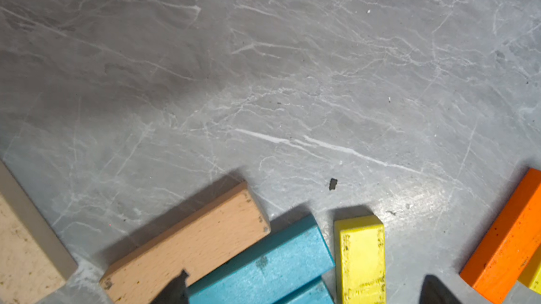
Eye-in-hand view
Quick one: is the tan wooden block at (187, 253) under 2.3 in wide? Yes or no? yes
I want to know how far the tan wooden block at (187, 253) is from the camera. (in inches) 6.8 in.
